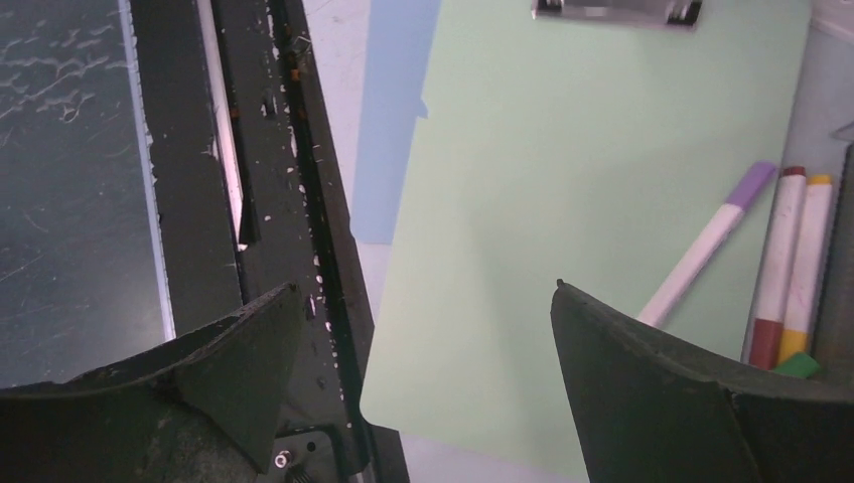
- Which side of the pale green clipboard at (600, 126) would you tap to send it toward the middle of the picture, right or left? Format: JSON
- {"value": "right"}
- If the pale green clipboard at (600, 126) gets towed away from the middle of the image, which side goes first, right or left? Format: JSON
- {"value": "right"}
